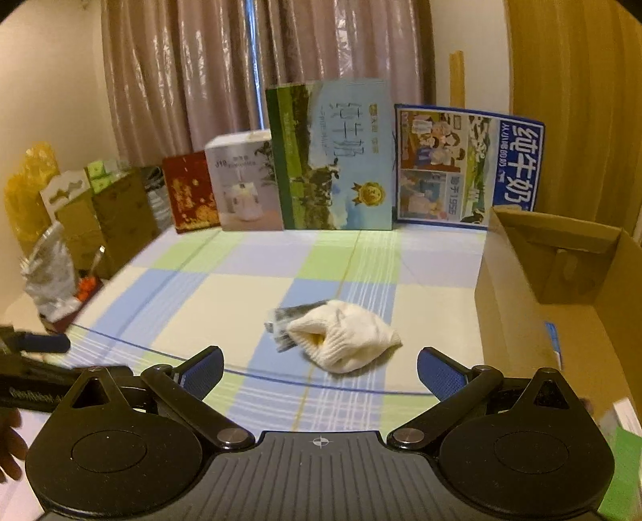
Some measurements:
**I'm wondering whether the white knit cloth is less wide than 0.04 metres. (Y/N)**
N.

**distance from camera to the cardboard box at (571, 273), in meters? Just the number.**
0.29

